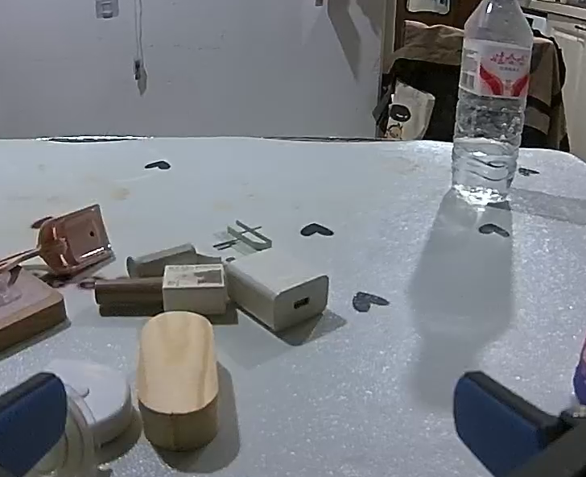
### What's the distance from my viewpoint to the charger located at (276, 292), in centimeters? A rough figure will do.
About 35 cm

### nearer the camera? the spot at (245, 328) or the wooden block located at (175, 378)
The wooden block located at (175, 378)

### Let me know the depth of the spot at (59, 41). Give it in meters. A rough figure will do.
About 1.32 m

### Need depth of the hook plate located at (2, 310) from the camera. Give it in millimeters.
About 337 mm

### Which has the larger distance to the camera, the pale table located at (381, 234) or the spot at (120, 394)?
The pale table located at (381, 234)

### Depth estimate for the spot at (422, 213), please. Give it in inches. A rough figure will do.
About 21 in

